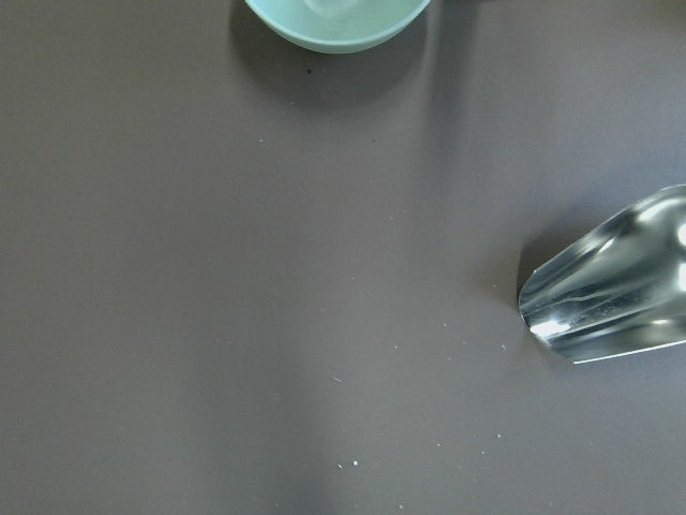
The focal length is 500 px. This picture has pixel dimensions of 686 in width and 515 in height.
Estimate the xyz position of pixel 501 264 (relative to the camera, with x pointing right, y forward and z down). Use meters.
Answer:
(0.110, 0.348, 0.006)

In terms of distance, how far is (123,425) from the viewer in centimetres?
34.9

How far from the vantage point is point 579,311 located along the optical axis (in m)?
0.333

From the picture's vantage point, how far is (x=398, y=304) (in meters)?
0.349

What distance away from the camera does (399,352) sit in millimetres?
349

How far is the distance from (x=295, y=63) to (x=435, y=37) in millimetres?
100

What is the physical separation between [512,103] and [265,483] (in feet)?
1.046

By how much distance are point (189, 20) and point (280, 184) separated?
0.426 feet

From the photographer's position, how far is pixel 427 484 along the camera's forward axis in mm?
351

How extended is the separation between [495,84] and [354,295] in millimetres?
178

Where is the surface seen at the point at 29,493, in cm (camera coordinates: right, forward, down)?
(-22.4, 35.0, 16.8)

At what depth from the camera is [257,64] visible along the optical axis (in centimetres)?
34.6

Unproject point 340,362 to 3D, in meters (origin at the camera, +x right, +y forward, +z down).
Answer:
(-0.003, 0.349, 0.075)

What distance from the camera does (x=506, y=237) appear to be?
0.348m

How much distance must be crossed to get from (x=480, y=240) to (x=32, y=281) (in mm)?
316

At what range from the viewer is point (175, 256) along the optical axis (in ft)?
1.140

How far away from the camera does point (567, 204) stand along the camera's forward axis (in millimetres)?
348

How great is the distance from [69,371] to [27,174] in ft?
0.465
